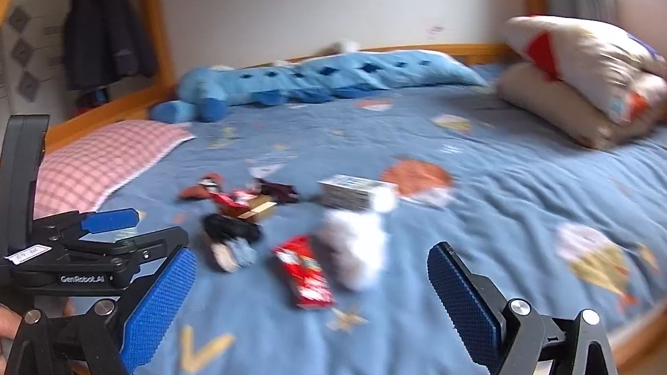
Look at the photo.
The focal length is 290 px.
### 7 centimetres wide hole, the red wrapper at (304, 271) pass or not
Yes.

